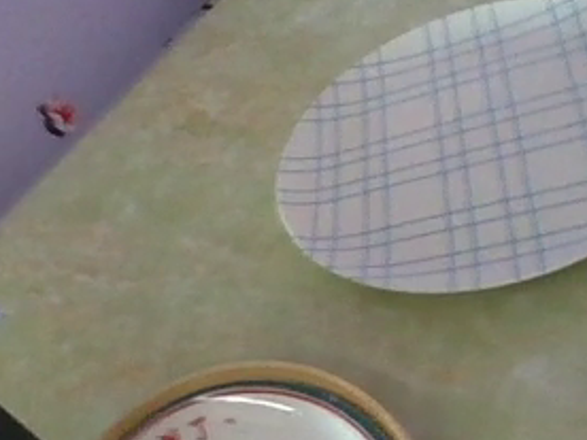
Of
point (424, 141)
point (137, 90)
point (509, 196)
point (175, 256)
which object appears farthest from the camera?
point (137, 90)

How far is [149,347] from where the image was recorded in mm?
538

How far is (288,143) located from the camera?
589 mm

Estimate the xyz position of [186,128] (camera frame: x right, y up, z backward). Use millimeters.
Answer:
(-91, 76, -698)

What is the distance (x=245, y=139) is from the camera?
0.655m

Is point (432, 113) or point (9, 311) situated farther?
point (9, 311)

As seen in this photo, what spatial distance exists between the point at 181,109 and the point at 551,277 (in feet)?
1.219

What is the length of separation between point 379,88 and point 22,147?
38.6 cm

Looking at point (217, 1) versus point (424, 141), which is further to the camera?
point (217, 1)

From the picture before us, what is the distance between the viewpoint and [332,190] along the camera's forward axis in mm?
549

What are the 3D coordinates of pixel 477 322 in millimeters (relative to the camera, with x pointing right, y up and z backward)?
(97, -55, -460)

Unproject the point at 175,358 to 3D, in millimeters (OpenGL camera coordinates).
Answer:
(-76, -89, -523)

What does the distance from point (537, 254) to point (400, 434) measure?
0.126 metres

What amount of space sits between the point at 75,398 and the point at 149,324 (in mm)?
70

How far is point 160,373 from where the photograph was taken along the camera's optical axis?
519 mm

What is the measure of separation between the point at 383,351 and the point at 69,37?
0.509 metres

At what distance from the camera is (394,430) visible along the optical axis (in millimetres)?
398

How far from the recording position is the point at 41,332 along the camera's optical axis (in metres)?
0.590

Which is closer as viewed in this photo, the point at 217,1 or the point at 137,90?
the point at 137,90

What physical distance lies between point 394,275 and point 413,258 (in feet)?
0.055

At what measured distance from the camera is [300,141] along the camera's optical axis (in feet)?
1.935

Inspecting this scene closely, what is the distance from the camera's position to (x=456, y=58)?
0.594 metres

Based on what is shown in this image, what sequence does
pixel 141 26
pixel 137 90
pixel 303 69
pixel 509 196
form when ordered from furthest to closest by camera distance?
pixel 141 26 > pixel 137 90 > pixel 303 69 > pixel 509 196
